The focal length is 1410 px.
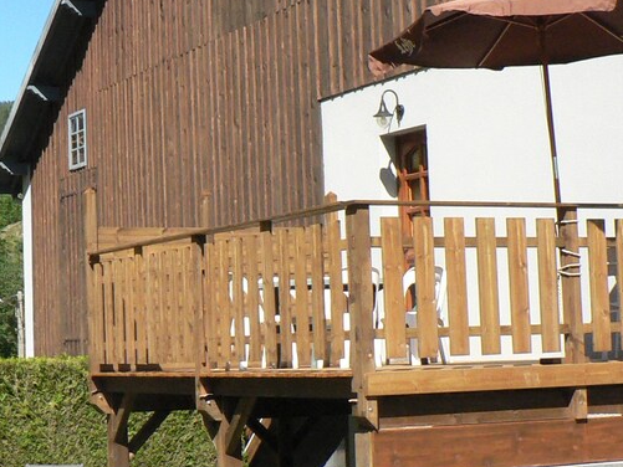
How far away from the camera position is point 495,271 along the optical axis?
9055 mm

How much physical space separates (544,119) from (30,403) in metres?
6.44

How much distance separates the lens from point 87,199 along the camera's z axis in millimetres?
12892

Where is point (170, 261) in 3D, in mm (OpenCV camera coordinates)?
(-1123, 225, 11263)

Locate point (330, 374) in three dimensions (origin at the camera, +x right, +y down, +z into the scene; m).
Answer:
(0.12, 0.91, 9.16)

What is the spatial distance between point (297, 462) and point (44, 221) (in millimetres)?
6786

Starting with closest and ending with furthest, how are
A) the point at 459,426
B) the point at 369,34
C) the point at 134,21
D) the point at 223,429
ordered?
the point at 459,426
the point at 223,429
the point at 369,34
the point at 134,21

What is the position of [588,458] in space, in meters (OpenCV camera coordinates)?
(1.80, 1.48, 9.52)

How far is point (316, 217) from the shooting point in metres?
14.7

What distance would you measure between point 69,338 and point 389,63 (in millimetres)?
9998

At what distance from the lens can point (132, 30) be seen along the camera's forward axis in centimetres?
1836

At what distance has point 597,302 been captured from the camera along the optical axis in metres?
9.57

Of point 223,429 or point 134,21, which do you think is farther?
point 134,21

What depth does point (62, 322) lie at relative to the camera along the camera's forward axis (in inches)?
763

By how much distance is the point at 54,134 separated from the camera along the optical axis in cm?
2049

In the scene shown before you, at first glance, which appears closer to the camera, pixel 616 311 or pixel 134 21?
pixel 616 311

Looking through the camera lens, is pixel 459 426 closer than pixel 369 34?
Yes

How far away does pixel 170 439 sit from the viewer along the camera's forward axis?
51.3 feet

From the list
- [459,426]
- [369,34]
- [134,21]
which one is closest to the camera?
[459,426]

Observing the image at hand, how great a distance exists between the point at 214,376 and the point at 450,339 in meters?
2.44

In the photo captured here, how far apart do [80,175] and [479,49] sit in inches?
425

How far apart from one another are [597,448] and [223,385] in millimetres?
2858

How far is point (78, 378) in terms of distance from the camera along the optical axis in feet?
49.2
